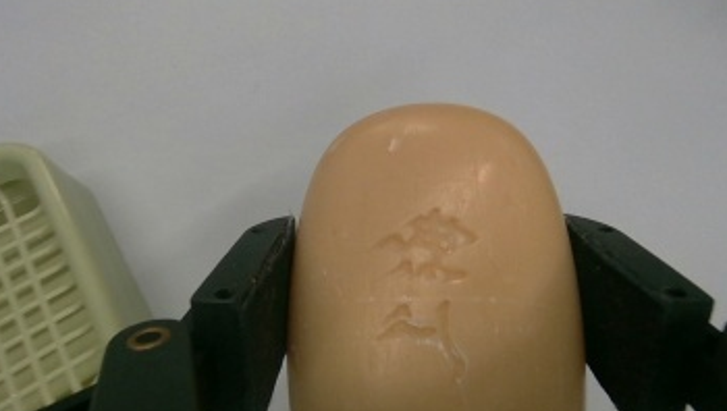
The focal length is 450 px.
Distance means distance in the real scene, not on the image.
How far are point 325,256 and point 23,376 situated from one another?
0.141m

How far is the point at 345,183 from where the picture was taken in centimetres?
8.1

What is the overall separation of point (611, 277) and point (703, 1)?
0.277 m

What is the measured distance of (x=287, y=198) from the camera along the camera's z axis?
203 mm

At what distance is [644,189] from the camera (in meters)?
0.199

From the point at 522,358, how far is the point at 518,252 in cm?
1.7

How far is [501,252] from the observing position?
7.3 centimetres

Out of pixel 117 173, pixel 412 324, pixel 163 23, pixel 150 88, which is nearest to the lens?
pixel 412 324

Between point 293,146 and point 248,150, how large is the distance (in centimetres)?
2.2

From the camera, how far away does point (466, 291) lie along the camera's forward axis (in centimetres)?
7.0

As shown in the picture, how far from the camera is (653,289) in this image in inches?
2.59

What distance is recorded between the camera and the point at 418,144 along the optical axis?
0.265 feet

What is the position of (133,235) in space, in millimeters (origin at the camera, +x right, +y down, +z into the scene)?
(-99, 13, 195)

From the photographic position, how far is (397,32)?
0.830ft

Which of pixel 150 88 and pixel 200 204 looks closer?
pixel 200 204

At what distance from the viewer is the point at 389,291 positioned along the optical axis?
0.070m

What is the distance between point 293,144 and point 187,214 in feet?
0.190

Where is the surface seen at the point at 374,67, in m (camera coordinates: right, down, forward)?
(0.006, -0.073, 0.241)

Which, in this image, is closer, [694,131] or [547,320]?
[547,320]

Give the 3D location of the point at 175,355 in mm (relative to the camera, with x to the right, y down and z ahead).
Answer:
(-26, 21, 62)

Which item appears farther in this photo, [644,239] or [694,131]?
[694,131]

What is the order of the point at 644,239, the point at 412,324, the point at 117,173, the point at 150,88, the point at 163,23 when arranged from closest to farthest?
the point at 412,324 → the point at 644,239 → the point at 117,173 → the point at 150,88 → the point at 163,23

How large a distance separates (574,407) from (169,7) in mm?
288
